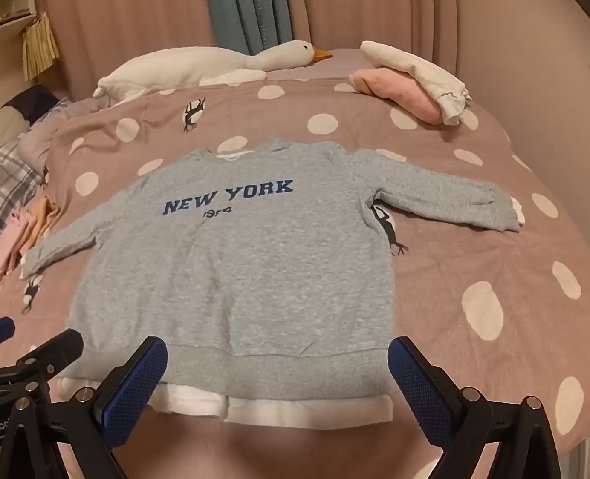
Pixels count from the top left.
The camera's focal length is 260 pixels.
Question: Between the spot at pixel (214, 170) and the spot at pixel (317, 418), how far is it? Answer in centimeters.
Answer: 43.1 centimeters.

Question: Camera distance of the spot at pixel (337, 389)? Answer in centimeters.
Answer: 18.7 centimeters.

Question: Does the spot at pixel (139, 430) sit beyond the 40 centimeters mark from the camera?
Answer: No.

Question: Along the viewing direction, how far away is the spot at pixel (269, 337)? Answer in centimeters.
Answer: 22.8 centimeters.

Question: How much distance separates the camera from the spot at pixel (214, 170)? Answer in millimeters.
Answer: 462 millimeters.

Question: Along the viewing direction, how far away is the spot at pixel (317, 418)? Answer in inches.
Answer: 6.8 inches.

